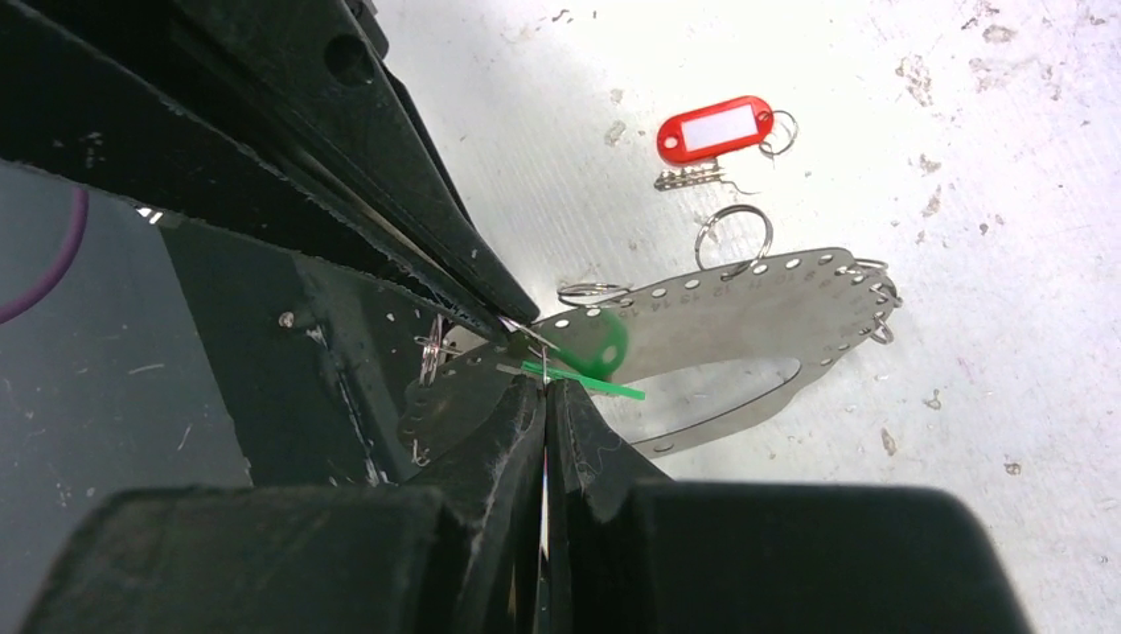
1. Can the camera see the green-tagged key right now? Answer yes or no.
Yes
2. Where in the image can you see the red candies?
I can't see the red candies here.
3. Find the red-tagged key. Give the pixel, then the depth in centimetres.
(715, 128), 25 cm
